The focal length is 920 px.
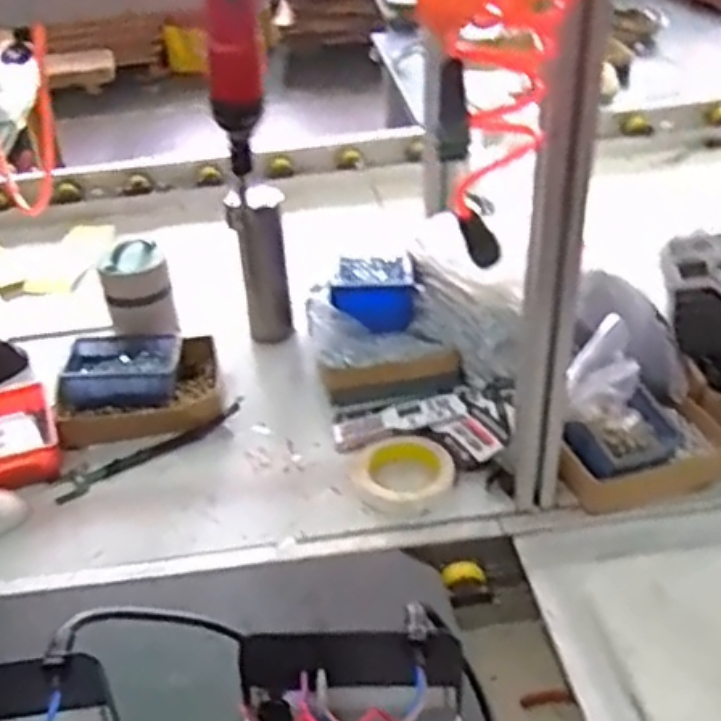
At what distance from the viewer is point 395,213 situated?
1.790m

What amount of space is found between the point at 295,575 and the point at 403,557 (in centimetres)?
11.0

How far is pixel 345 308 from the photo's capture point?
3.711 ft

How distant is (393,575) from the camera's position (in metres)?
0.905

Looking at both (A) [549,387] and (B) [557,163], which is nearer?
(B) [557,163]

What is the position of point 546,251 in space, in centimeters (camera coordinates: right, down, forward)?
(15.9, -9.2, 81.2)

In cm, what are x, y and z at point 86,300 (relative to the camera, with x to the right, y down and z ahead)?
(-46.6, -10.0, 153.3)

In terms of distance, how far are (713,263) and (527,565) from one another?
38.3 cm

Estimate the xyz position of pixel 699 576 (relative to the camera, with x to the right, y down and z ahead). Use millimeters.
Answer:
(316, 205, 873)

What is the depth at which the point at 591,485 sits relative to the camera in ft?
3.126

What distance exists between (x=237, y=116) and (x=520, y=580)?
544 millimetres

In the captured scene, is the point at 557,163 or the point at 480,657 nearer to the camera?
the point at 557,163

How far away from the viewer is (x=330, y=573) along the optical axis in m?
0.911

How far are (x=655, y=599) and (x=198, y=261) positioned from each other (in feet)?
3.495

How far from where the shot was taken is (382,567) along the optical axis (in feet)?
2.992

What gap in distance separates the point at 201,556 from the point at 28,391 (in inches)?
13.05

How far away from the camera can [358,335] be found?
111.8 centimetres

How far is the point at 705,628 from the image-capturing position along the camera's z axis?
829 millimetres

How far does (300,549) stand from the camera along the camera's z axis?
92.4cm

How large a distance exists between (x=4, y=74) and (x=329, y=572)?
4.471 feet
